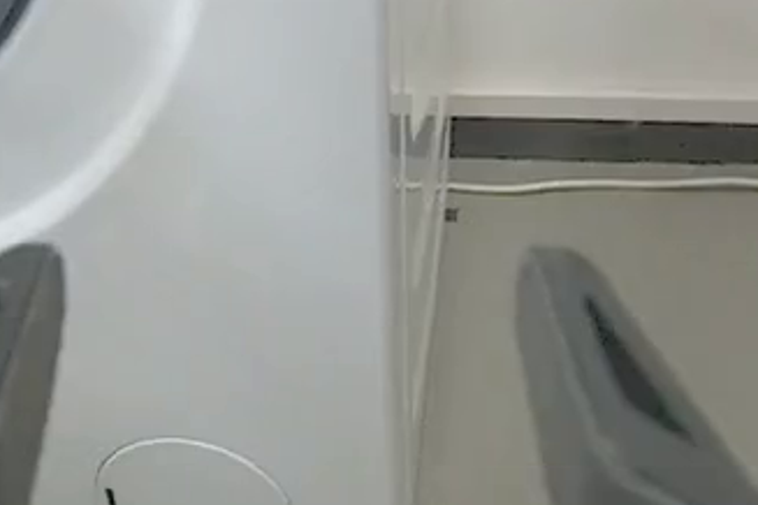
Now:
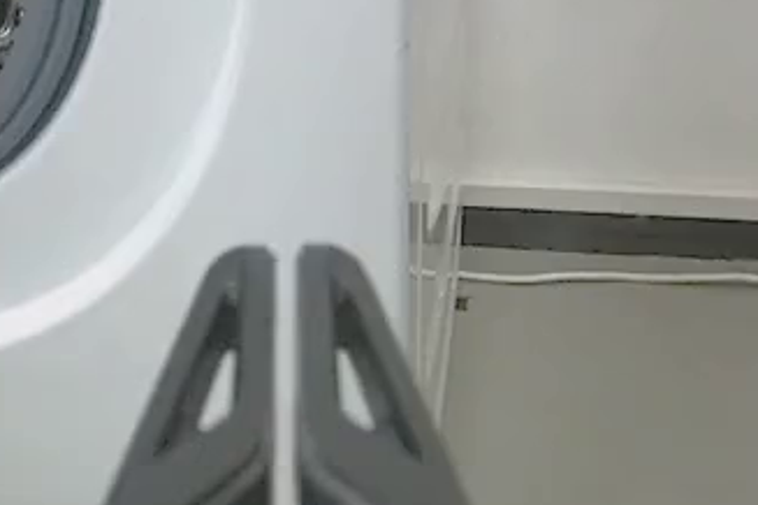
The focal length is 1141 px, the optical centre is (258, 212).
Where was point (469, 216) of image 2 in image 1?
[456, 127]
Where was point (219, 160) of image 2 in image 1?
[191, 64]
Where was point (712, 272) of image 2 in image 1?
[705, 179]
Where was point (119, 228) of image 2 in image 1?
[91, 137]
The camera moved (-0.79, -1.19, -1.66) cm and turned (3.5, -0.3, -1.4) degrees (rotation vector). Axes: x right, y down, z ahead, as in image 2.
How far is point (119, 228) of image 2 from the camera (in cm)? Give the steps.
Match in image 1: (91, 137)
Lens distortion: small
Without the rotation = (91, 137) rotated by (-3.5, 0.3, 1.4) degrees = (98, 203)
Parallax in y = 203 - 228 = -25 px
Pixels from centre = 203 - 212 = -9 px
Depth = (focal length * move down - pixels from centre * move ahead) / parallax = (1141 * (-1.19) - (-9) * (-1.66)) / (-25) = (-1357.79 - 14.94) / (-25) = -1372.73 / (-25) = 54.9 cm
